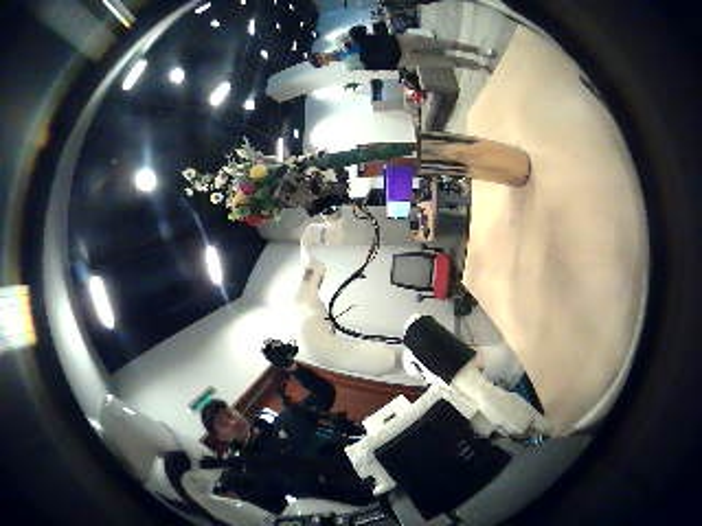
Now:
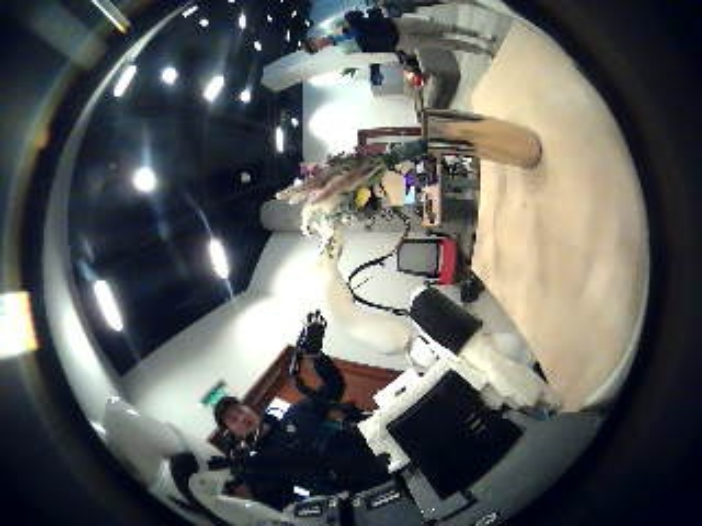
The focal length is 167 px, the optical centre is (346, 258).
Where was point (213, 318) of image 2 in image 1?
[207, 323]
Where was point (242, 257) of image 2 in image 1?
[237, 264]
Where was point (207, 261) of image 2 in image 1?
[202, 267]
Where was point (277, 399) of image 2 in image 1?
[267, 409]
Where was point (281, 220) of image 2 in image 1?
[278, 229]
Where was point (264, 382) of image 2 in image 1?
[256, 389]
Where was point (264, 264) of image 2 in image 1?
[259, 272]
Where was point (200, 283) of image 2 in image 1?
[195, 288]
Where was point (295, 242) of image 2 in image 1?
[291, 251]
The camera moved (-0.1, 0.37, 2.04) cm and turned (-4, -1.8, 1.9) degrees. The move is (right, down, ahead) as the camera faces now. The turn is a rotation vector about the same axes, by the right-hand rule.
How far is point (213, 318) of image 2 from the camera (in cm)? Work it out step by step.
Same point in image 1: (207, 323)
Lens distortion: too large to triangulate
Depth by eye ≈ 196.0 cm
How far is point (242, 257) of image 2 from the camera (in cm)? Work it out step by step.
Same point in image 1: (237, 264)
Lens distortion: too large to triangulate
Depth by eye ≈ 293.4 cm
